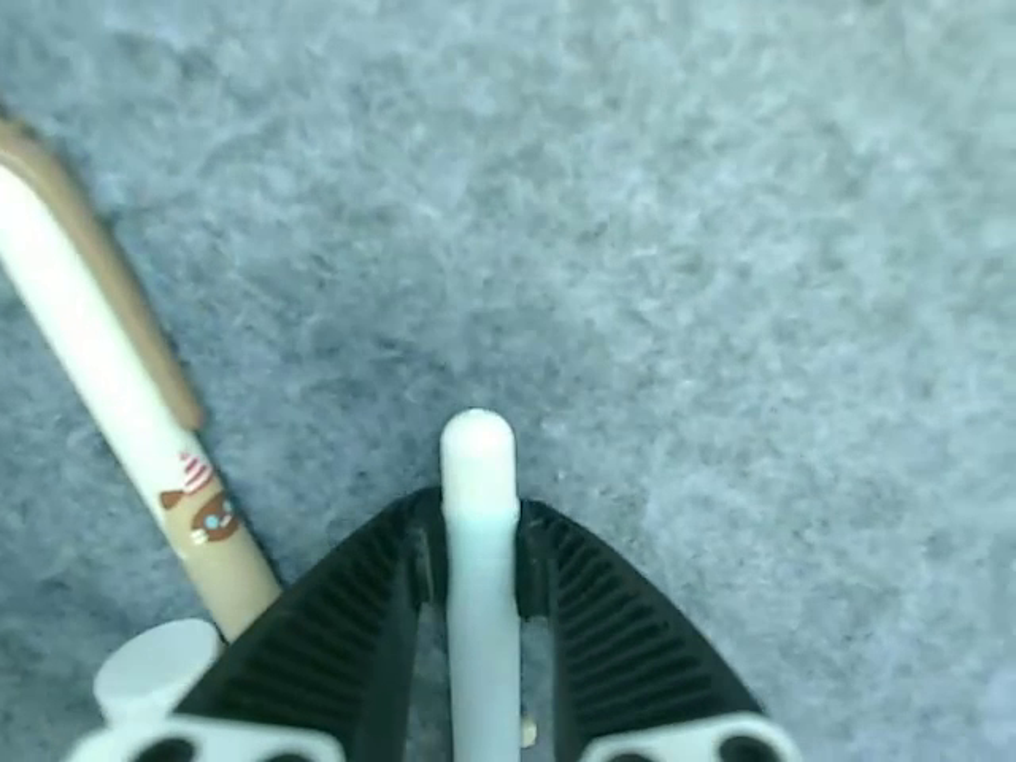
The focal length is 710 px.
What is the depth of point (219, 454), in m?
0.11
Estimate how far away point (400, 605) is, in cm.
10.0
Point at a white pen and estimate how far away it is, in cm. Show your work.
Location: (477, 475)
Opposite edges: (447, 586), (514, 584)
Apparent size = sqrt((514 - 447)**2 + (586 - 584)**2) = 67 px
Physical size ~ 1.1 cm
Distance from the camera = focal length * physical size / apparent size = 710 * 1.1 / 67 = 11.7 cm
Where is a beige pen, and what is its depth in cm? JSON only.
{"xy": [119, 348], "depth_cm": 10.0}
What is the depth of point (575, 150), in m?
0.10
